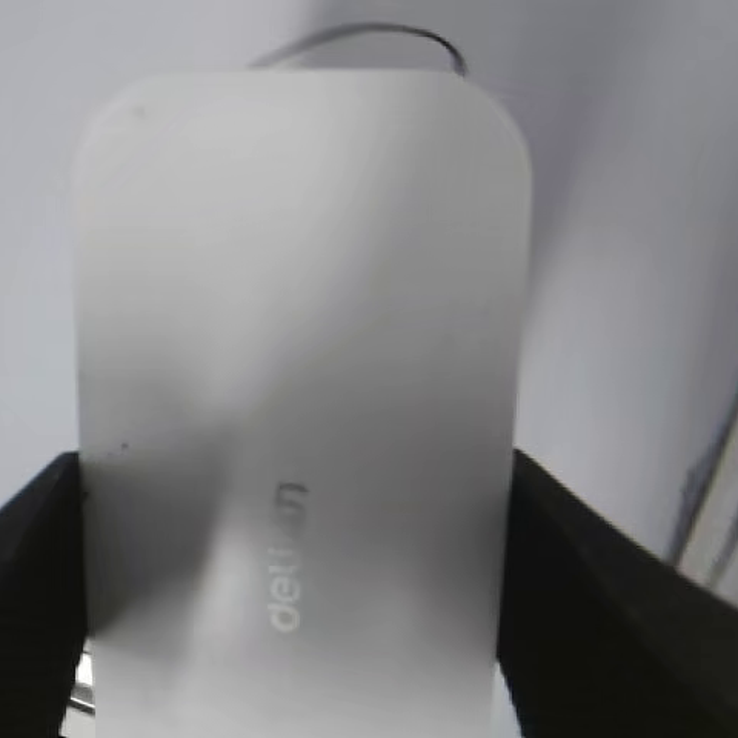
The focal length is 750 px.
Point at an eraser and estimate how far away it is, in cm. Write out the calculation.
Position in the image: (292, 337)
Edge pixels: (79, 402), (514, 402)
Span in the image = 514 - 79 = 435 px
True span ≈ 6.1 cm
Depth = focal length * true span / span in the image = 750 * 6.1 / 435 = 10.5 cm
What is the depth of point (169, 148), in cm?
10.2
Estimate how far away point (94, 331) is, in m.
0.106
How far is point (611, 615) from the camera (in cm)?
7.4
